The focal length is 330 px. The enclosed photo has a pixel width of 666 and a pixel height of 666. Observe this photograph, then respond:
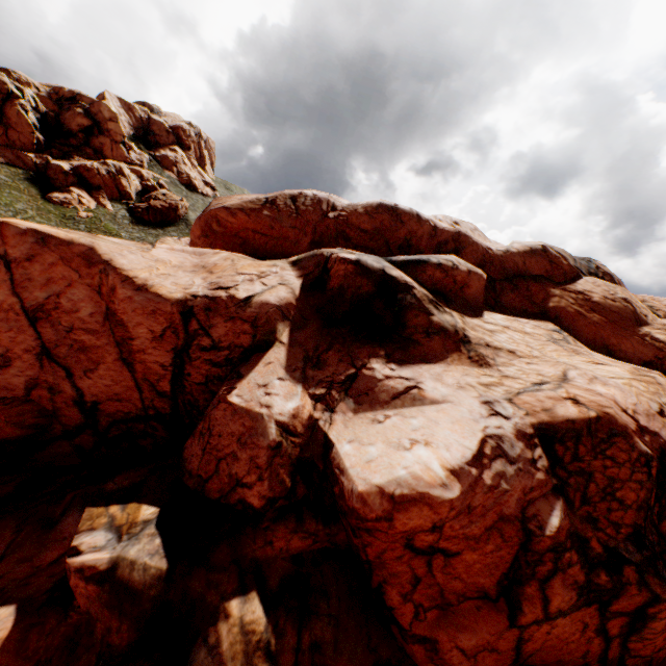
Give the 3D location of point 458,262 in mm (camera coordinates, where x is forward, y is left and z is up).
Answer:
(21422, -8067, 4519)

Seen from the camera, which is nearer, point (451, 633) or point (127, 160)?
point (451, 633)

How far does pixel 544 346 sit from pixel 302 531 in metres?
15.4

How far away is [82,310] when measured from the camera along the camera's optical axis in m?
15.8

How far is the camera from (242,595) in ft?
32.7

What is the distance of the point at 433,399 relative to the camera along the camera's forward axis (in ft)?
44.9

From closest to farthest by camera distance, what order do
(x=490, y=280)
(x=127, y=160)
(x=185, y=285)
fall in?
(x=185, y=285) → (x=490, y=280) → (x=127, y=160)

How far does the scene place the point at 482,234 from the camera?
116ft

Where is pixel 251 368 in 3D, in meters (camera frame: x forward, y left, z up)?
(14.48, 3.55, -1.56)

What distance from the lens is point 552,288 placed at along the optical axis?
23656mm

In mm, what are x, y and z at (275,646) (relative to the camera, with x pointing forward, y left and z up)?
(9367, 1625, -8826)

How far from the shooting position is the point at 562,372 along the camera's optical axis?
14742 mm

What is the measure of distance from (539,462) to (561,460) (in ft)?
2.89

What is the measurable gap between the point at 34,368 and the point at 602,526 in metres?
23.4

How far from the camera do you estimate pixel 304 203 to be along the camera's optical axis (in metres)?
25.0

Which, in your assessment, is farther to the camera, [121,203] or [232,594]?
[121,203]

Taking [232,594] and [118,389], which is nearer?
[232,594]

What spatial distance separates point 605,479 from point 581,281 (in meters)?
19.3

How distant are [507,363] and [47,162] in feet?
220

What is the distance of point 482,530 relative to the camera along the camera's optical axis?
33.4ft

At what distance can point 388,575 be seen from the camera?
10.4 metres

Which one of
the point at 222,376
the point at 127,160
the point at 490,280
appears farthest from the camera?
the point at 127,160

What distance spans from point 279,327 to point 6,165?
187ft
